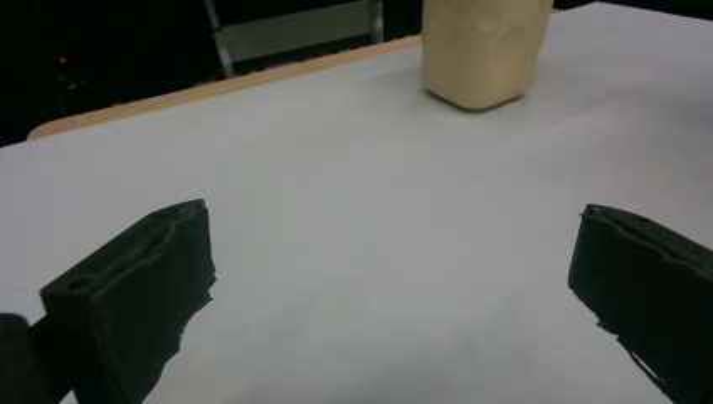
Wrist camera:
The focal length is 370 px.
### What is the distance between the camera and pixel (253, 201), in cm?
It's about 24.7 centimeters away.

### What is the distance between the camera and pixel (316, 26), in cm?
It's about 167.9 centimeters away.

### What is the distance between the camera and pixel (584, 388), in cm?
It's about 14.3 centimeters away.

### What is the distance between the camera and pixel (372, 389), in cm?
It's about 14.8 centimeters away.

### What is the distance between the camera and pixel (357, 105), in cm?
It's about 34.8 centimeters away.

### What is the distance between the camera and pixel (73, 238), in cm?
It's about 22.8 centimeters away.

